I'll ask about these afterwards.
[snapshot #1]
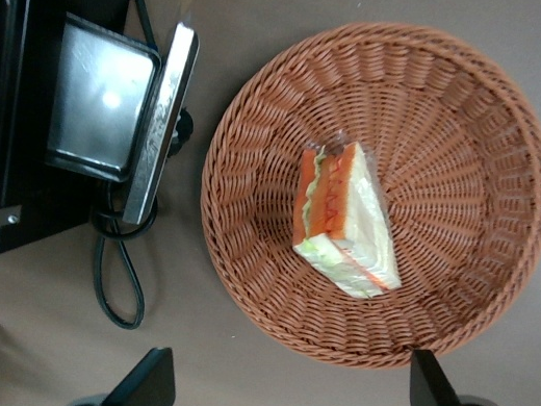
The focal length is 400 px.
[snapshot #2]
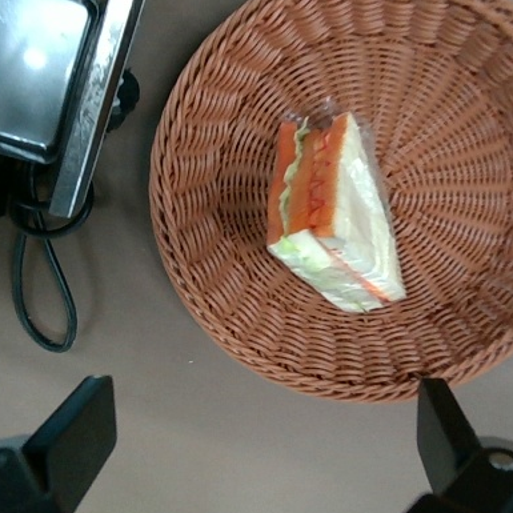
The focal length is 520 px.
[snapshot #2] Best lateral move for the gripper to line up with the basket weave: right.
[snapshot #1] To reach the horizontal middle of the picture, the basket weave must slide left.
